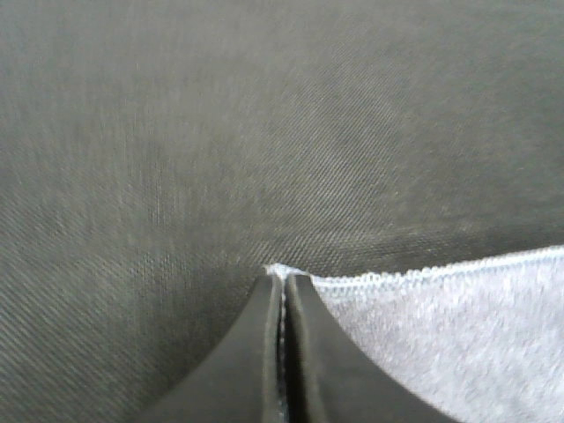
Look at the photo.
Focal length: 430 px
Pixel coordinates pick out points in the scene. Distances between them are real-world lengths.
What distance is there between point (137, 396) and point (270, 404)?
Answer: Approximately 9.2 centimeters.
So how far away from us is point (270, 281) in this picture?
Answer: Point (270, 281) sits about 11.0 centimeters away.
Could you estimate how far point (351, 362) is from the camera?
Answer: Looks like 7.6 centimeters.
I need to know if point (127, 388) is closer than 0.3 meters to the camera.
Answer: yes
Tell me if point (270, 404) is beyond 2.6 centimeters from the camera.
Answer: yes
